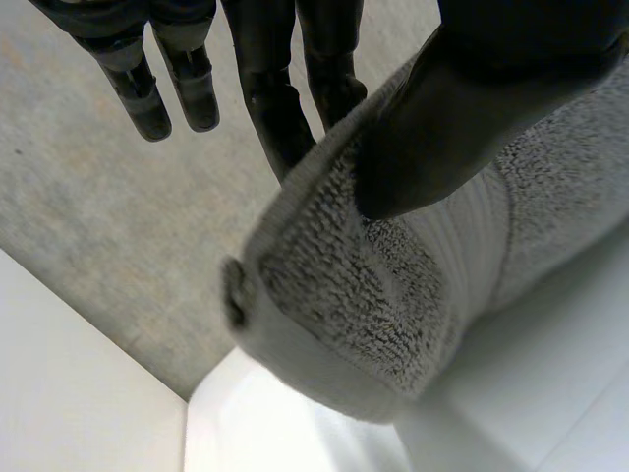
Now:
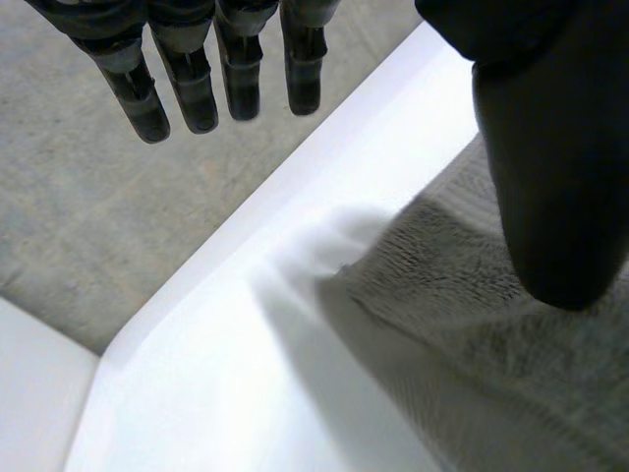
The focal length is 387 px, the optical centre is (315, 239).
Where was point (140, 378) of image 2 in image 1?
[231, 414]
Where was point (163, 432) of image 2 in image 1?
[259, 444]
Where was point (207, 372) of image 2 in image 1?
[284, 408]
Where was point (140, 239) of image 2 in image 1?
[220, 314]
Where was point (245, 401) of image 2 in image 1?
[311, 423]
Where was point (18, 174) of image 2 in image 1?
[147, 270]
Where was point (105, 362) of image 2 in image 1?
[194, 405]
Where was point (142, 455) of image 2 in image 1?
[246, 458]
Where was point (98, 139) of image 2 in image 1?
[199, 246]
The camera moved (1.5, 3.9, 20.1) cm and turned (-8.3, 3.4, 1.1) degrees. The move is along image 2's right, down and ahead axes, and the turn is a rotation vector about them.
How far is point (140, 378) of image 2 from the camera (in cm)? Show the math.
In image 1: (231, 414)
Lens distortion: small
Corrected for the turn = (231, 414) rotated by (8.3, -3.4, -1.1) degrees = (214, 354)
Parallax in x = 214 - 140 = 74 px
Pixels from centre = 214 - 315 = -101 px
Depth = (focal length * move right - pixels from centre * move ahead) / parallax = (387 * 1.5 - (-101) * 20.1) / 74 = (580.5 - (-2030.1)) / 74 = 2610.6 / 74 = 35.3 cm
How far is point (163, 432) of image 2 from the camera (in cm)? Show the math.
In image 1: (259, 444)
Lens distortion: small
Corrected for the turn = (259, 444) rotated by (8.3, -3.4, -1.1) degrees = (243, 380)
Parallax in x = 243 - 163 = 80 px
Pixels from centre = 243 - 315 = -72 px
Depth = (focal length * move right - pixels from centre * move ahead) / parallax = (387 * 1.5 - (-72) * 20.1) / 80 = (580.5 - (-1447.2)) / 80 = 2027.7 / 80 = 25.3 cm
